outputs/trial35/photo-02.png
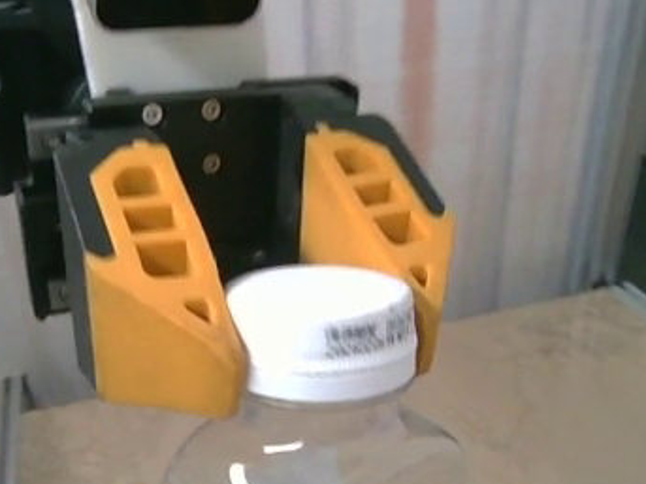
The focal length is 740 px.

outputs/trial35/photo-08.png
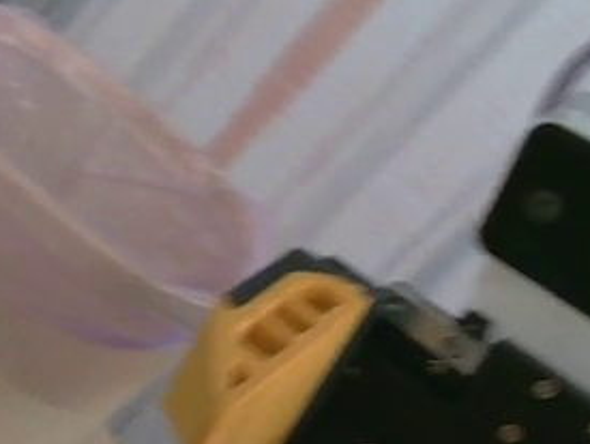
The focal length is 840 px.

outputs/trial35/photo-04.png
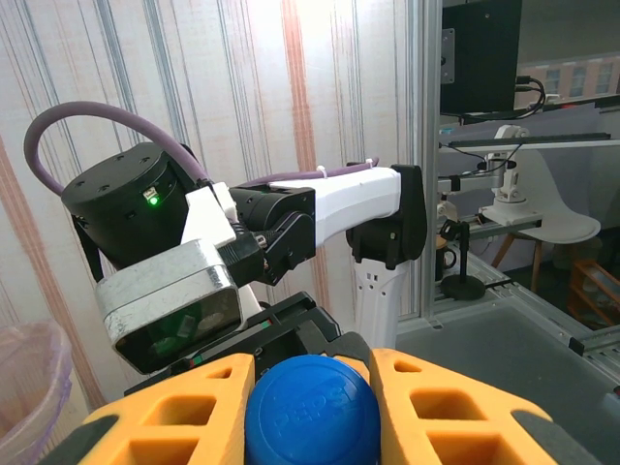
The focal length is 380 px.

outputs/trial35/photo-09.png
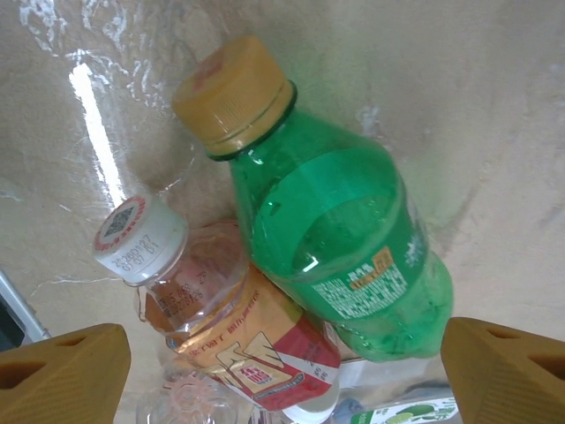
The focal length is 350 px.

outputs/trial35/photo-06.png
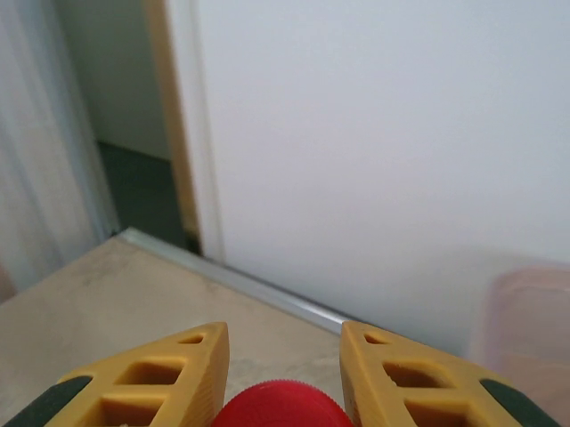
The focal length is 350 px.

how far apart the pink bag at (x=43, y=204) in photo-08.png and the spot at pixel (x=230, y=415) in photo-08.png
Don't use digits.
Twenty-three centimetres
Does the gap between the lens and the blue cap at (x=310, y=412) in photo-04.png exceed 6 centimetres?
Yes
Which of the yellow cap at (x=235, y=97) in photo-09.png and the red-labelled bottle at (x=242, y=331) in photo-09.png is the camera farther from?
The red-labelled bottle
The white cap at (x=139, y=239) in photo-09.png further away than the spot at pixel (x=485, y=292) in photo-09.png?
No
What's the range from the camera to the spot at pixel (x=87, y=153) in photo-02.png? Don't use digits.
Seventeen centimetres
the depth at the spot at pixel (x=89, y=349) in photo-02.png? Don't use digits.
Sixteen centimetres
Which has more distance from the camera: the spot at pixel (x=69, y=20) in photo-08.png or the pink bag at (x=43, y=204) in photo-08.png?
The spot at pixel (x=69, y=20) in photo-08.png
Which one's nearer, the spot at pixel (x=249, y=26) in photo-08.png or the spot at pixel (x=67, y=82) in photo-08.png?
The spot at pixel (x=67, y=82) in photo-08.png
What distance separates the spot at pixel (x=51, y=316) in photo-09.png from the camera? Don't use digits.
Nineteen centimetres
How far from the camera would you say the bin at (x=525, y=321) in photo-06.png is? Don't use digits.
Twenty-nine centimetres
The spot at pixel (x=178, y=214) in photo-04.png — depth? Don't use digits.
Twenty-one centimetres
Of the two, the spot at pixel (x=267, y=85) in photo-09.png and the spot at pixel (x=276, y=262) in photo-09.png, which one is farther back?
The spot at pixel (x=276, y=262) in photo-09.png
